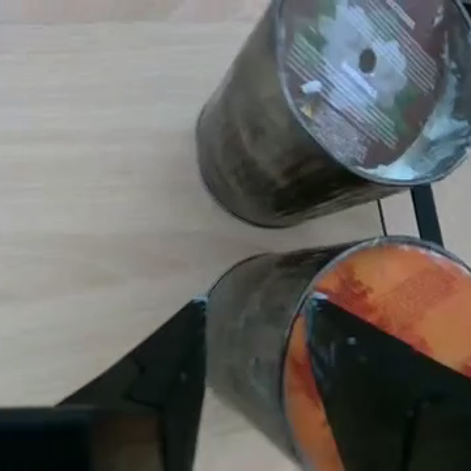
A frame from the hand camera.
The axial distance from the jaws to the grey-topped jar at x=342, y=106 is 3.7 cm.
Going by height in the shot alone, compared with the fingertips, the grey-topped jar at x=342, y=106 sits higher.
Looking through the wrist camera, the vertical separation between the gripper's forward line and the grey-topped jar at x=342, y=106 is 5.0 cm up.
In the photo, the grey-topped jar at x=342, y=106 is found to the right of the gripper.
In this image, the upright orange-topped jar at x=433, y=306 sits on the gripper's right.
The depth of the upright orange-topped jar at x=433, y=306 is 11.8 cm.
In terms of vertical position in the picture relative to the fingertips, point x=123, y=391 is further down.
